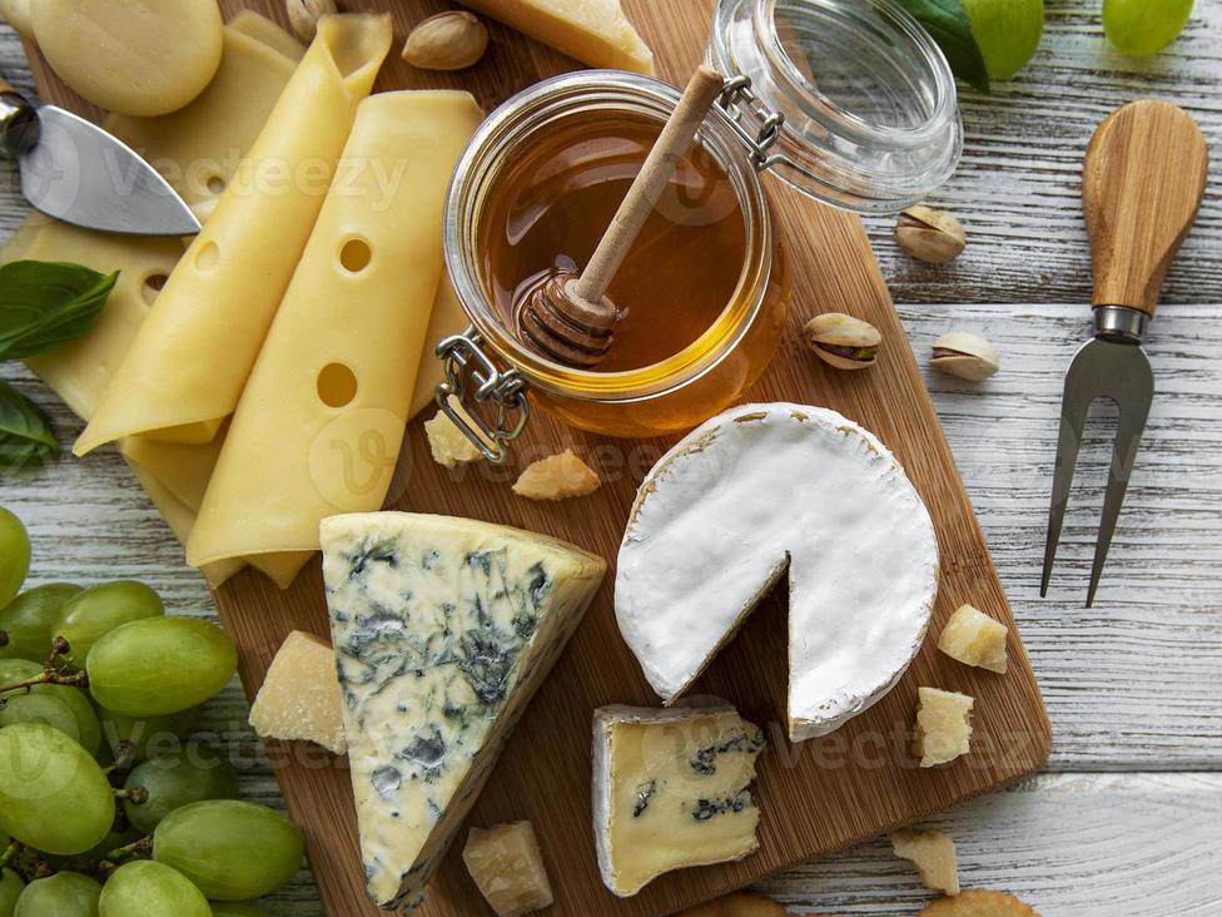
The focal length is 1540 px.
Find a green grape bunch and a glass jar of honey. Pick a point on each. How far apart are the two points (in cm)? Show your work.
Green grape bunch: pixel (84, 828), depth ≈ 36.5 cm
Glass jar of honey: pixel (710, 218), depth ≈ 38.3 cm
Gap across the image ≈ 20.9 cm
Depth gap = 38.3 − 36.5 = 1.8 cm
Distance = √(gap across the image² + depth gap²) = √(20.9² + 1.8²) = 21.0 cm
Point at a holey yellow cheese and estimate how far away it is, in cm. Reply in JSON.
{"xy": [343, 338], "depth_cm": 40.4}
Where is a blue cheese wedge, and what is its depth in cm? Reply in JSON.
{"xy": [436, 670], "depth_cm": 38.2}
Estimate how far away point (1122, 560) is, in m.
0.444
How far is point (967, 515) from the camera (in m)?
0.426
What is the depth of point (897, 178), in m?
0.382
